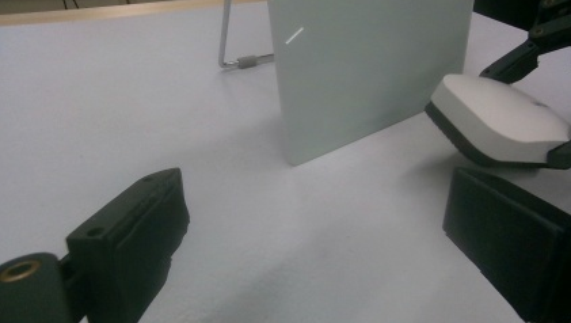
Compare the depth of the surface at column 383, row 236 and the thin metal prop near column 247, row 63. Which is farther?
thin metal prop near column 247, row 63
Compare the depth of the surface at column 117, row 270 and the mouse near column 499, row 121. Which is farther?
mouse near column 499, row 121
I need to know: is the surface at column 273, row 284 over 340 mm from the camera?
no
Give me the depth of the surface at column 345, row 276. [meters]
0.157
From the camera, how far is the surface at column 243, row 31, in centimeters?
39.4
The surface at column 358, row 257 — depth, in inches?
6.5
